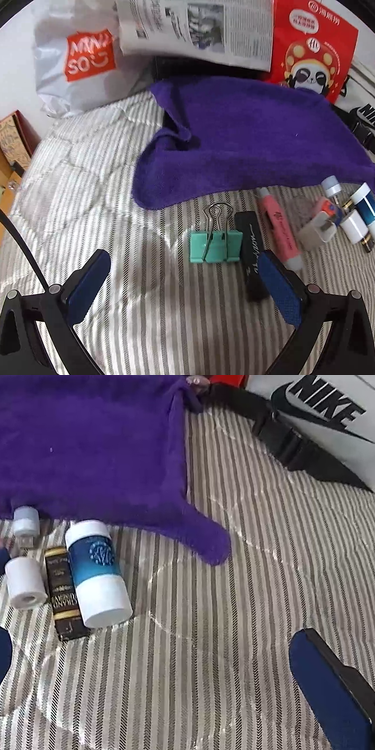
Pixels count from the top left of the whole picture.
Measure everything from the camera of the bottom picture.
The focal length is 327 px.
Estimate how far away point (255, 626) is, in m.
0.242
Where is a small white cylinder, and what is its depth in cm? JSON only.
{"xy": [24, 580], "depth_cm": 22.5}
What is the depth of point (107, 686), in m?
0.210
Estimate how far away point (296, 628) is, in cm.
24.2
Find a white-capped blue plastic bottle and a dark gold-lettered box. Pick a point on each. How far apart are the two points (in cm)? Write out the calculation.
White-capped blue plastic bottle: at (97, 572), depth ≈ 22.4 cm
Dark gold-lettered box: at (64, 599), depth ≈ 23.5 cm
Difference in the image plane ≈ 3.6 cm
Depth difference = 23.5 - 22.4 = 1.1 cm
Distance = √(difference in the image plane² + depth difference²) = √(3.6² + 1.1²) = 3.8 cm
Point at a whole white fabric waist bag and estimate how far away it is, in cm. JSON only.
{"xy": [371, 408], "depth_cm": 27.8}
